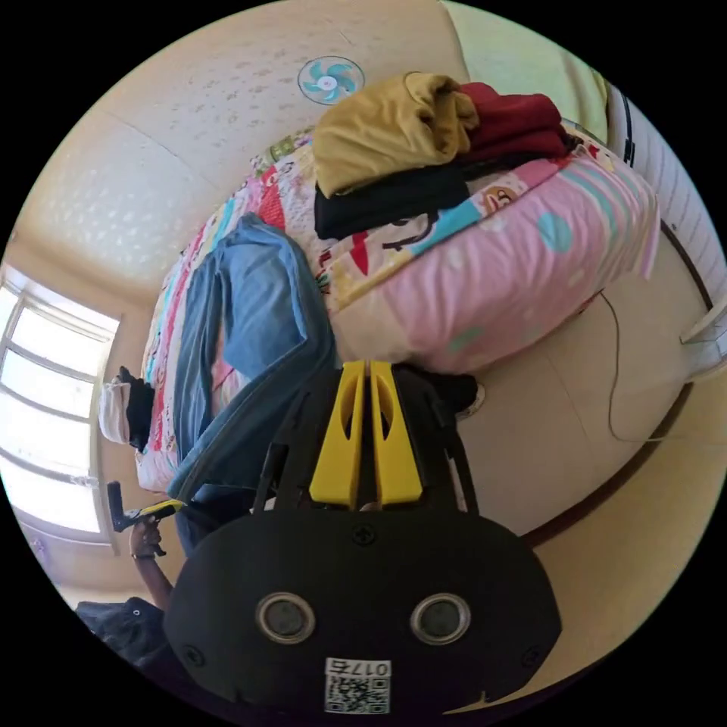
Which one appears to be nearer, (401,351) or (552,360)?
(401,351)

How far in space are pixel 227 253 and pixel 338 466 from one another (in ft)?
2.509

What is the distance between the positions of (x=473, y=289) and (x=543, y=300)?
12.9 cm

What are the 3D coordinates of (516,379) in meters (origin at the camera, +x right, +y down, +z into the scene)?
(0.569, 0.031, 0.687)

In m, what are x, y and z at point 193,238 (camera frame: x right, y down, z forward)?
(-1.281, -0.991, 1.086)

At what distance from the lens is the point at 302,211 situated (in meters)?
0.417

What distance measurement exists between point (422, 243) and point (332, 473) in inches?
10.45

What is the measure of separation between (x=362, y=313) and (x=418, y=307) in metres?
0.068

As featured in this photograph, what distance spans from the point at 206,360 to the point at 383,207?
0.461 metres

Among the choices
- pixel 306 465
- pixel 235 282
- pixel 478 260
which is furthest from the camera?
pixel 235 282

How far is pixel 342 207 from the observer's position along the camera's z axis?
0.265m

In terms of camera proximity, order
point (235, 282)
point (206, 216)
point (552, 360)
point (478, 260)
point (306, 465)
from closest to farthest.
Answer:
point (306, 465), point (478, 260), point (235, 282), point (552, 360), point (206, 216)

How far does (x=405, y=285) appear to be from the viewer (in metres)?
0.241

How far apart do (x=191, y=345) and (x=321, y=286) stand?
0.458 m

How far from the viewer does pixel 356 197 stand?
0.254 meters

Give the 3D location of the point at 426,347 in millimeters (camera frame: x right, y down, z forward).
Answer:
(75, -29, 253)

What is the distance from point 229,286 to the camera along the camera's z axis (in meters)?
0.471

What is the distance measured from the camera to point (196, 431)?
365mm

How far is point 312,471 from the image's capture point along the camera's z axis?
65 mm

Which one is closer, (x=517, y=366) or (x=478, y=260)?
(x=478, y=260)

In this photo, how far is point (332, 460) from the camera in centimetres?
6.8

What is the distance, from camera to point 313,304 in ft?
0.857

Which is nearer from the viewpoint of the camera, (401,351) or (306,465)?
(306,465)
